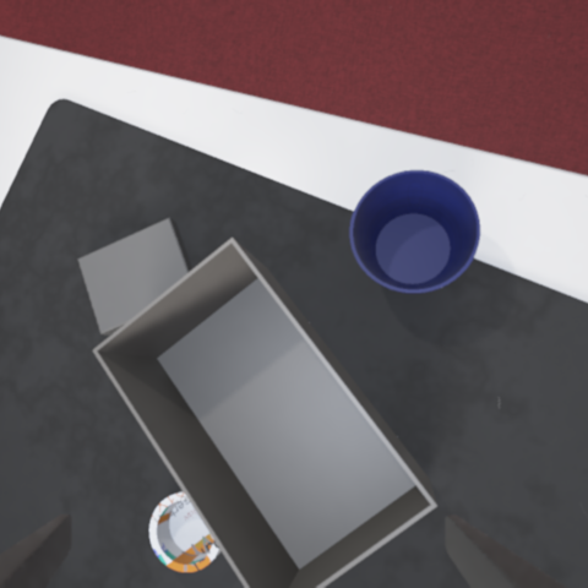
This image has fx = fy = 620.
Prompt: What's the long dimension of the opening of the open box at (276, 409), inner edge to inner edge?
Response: 14 centimeters

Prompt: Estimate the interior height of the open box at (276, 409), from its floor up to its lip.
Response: 7 centimeters

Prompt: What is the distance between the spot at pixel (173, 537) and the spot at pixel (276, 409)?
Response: 9 centimeters

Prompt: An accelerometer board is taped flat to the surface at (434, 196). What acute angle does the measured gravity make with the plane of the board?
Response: 14 deg

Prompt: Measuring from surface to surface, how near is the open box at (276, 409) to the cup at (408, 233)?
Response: 4 centimeters

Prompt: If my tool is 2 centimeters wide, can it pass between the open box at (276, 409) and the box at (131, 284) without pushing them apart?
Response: no

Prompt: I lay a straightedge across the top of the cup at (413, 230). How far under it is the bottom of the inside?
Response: 4 centimeters

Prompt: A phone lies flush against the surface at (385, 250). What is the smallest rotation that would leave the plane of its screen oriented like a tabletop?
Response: 0 deg

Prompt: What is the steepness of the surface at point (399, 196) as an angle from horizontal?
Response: 76 deg

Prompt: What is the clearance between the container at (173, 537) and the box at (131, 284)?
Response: 10 centimeters

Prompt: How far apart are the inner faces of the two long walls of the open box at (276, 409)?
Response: 8 centimeters

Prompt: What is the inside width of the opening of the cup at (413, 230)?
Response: 6 centimeters

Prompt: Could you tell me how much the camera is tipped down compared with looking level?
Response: 77 deg

